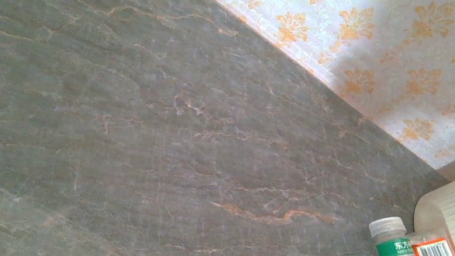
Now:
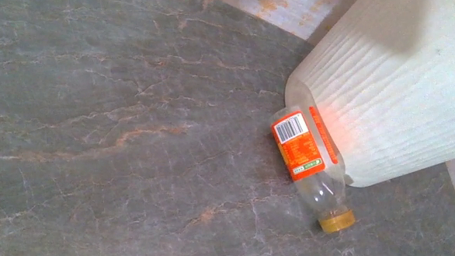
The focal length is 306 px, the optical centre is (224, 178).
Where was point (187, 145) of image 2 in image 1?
[333, 235]
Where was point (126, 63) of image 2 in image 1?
[300, 155]
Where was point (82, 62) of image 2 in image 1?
[272, 147]
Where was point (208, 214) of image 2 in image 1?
out of view
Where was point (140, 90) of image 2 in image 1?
[306, 179]
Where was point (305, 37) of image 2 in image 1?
[436, 167]
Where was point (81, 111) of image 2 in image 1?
[266, 184]
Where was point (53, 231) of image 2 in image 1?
out of view
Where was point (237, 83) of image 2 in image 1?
[376, 193]
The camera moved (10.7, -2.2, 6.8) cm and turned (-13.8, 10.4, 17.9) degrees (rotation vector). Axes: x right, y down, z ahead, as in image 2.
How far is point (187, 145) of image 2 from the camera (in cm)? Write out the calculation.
Same point in image 1: (333, 235)
Lens distortion: small
Without the rotation = (333, 235) rotated by (13.8, -10.4, -17.9) degrees = (274, 135)
Parallax in x = 274 − 187 = 87 px
Pixels from centre = 274 − 224 = 50 px
Depth = (focal length × move right − pixels from centre × move ahead) / parallax = (306 × 10.7 − 50 × 6.8) / 87 = (3274.2 − 340) / 87 = 2934.2 / 87 = 33.7 cm
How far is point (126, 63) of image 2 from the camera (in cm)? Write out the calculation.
Same point in image 1: (300, 155)
Lens distortion: small
Without the rotation = (300, 155) rotated by (13.8, -10.4, -17.9) degrees = (223, 66)
Parallax in x = 223 − 126 = 97 px
Pixels from centre = 223 − 224 = -1 px
Depth = (focal length × move right − pixels from centre × move ahead) / parallax = (306 × 10.7 − (-1) × 6.8) / 97 = (3274.2 − (-6.8)) / 97 = 3281 / 97 = 33.8 cm
